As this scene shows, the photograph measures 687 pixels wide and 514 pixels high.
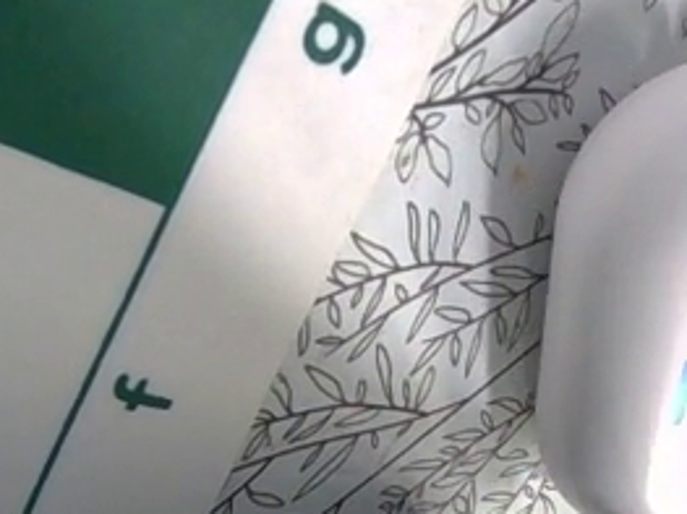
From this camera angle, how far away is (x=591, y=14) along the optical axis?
4.96 inches

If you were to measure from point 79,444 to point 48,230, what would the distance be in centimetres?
2.1

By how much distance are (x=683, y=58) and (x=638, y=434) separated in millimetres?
47

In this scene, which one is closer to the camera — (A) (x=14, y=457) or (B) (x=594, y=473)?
(A) (x=14, y=457)

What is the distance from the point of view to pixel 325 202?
4.41 inches

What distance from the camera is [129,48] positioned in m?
0.094

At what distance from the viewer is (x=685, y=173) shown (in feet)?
0.384

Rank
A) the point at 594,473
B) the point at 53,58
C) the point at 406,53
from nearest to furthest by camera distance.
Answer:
the point at 53,58 < the point at 406,53 < the point at 594,473

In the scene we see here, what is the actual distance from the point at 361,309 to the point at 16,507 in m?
0.040

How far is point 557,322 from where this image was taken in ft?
0.433

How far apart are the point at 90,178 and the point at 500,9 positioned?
46mm

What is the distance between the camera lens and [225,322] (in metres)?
0.110

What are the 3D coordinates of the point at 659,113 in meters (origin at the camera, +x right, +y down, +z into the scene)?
(0.034, -0.015, 0.120)

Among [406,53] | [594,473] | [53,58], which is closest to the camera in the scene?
[53,58]

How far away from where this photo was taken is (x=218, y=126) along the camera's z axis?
0.332 ft

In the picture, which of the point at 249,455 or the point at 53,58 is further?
the point at 249,455

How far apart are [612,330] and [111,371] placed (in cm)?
5.5

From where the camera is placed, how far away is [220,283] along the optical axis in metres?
0.108

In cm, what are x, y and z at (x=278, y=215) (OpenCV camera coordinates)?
(-0.6, -0.4, 10.9)

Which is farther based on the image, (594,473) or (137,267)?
(594,473)

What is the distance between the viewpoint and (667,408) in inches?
5.03

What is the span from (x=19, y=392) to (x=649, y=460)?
0.073 meters

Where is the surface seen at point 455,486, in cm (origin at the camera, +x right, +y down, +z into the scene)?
(1.5, 3.0, 14.5)
